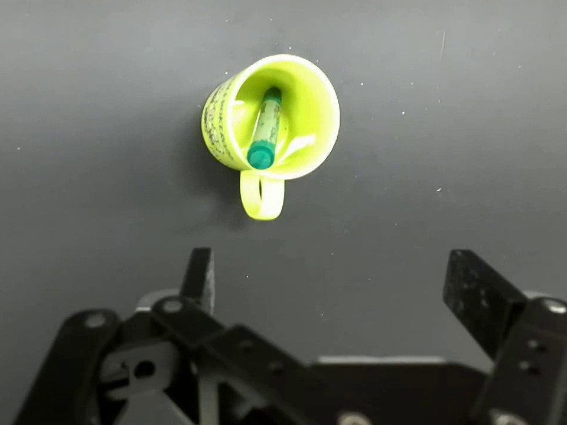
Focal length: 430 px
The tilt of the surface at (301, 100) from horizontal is 88°.
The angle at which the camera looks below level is 66°.
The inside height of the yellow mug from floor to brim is 0.092 m.
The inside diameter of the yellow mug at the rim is 0.080 m.
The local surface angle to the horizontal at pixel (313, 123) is 90°.
